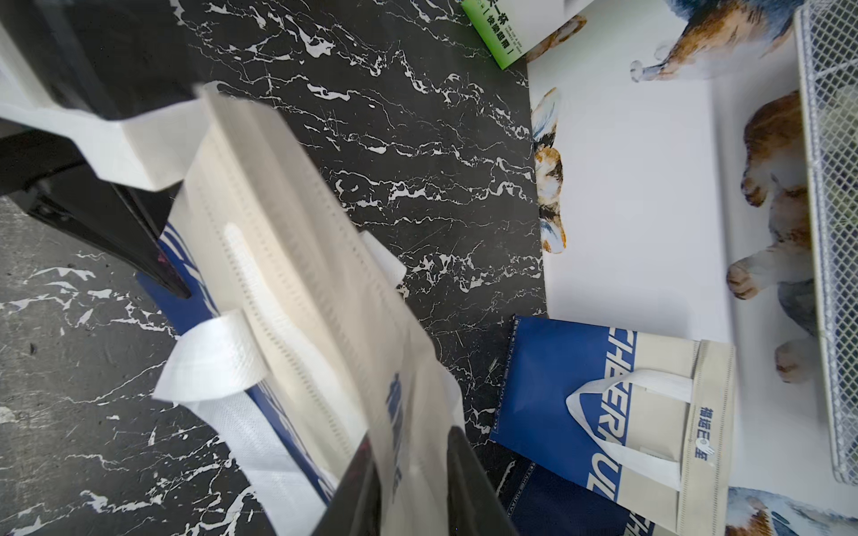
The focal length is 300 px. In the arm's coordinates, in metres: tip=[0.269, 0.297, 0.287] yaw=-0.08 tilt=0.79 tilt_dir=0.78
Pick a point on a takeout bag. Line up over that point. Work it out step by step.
Takeout bag: pixel (615, 410)
Where the gripper would land: (278, 343)
Gap right in the image ~ 0.369 m
Gap up in the image ~ -0.080 m
Image right, in the arm's axes = (cos(yaw), sin(yaw)) = (cos(-0.08), sin(-0.08)) = (0.997, -0.080)
Image up, in the arm's axes = (-sin(yaw), cos(yaw)) = (0.080, 0.997)
Move = gap right * image right + gap up * image up = 0.369 * (0.997, -0.080) + (-0.080) * (0.080, 0.997) = (0.361, -0.109) m
Target = tip + move = (0.269, 0.297) + (0.361, -0.109) = (0.630, 0.188) m
Distance to move = sqrt(0.361**2 + (-0.109)**2) = 0.377 m
Lined up to begin with (within 0.02 m)? 0.377 >= 0.02, so no
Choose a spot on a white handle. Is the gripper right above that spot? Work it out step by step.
White handle: pixel (675, 386)
Where the gripper would land: (278, 343)
Gap right in the image ~ 0.385 m
Gap up in the image ~ -0.042 m
Image right, in the arm's axes = (cos(yaw), sin(yaw)) = (cos(-0.08), sin(-0.08)) = (0.997, -0.080)
Image up, in the arm's axes = (-sin(yaw), cos(yaw)) = (0.080, 0.997)
Move = gap right * image right + gap up * image up = 0.385 * (0.997, -0.080) + (-0.042) * (0.080, 0.997) = (0.380, -0.073) m
Target = tip + move = (0.269, 0.297) + (0.380, -0.073) = (0.649, 0.224) m
Distance to move = sqrt(0.380**2 + (-0.073)**2) = 0.387 m
Lined up (within 0.02 m)? 0.387 >= 0.02, so no
